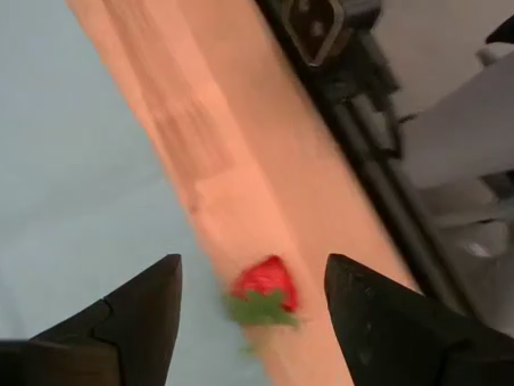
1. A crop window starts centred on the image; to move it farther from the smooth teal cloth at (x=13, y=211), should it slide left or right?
right
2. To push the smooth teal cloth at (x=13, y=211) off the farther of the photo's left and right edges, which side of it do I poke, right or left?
left
